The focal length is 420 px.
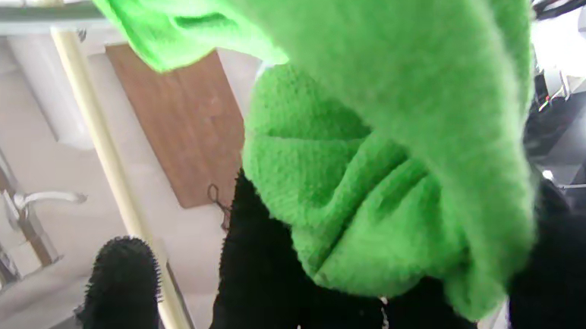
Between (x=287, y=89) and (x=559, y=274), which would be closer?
(x=559, y=274)

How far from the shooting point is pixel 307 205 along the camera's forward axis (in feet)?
0.302

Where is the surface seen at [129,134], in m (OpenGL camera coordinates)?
(-0.211, 0.039, -0.567)

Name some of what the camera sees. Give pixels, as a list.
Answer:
- towel [385, 122]

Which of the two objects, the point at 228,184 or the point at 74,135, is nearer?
the point at 74,135

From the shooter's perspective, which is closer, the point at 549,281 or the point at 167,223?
the point at 549,281

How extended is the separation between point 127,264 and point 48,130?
0.466m

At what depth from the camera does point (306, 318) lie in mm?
98

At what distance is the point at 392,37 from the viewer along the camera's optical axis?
2.53 inches

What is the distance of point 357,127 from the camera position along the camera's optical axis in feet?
0.292

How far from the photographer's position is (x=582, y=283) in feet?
0.202

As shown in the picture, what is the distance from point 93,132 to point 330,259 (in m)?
0.262

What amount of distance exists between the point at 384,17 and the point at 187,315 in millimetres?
565

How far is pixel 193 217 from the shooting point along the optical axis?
0.592m

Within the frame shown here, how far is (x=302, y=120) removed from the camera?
0.092 meters

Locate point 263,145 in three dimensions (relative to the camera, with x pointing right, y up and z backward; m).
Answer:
(-0.007, 0.004, -0.096)

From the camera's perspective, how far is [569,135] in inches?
181.13

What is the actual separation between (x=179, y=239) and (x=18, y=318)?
18.7 centimetres
